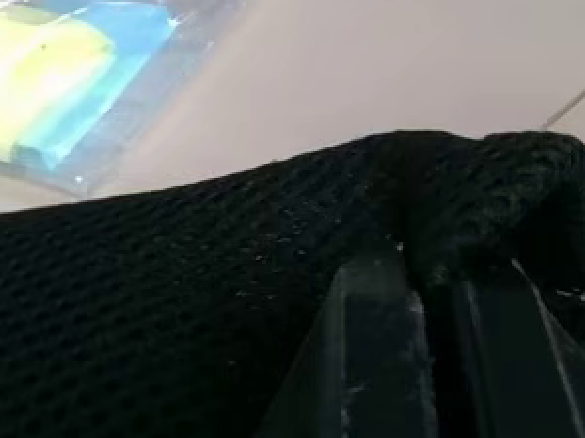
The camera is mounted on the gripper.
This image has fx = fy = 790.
Between the surface at [167, 92] and the surface at [219, 288], what's closest to the camera?
The surface at [219, 288].
Which lies at a shorter distance from the camera: the surface at [34, 185] or the surface at [181, 280]?
The surface at [181, 280].
Camera distance of the surface at [189, 347]?
Approximately 99 millimeters.
how far the surface at [181, 280] from the surface at [82, 306]
Approximately 15 millimeters.
I'm checking: the surface at [82, 306] further than 44 millimeters from the camera? (yes/no)
Yes.
The surface at [584, 256] is less than 200 millimeters from camera, true? (yes/no)
Yes.
Please compute the straight-line distance between the surface at [167, 92] and the surface at [34, 185].
Approximately 51 millimeters.
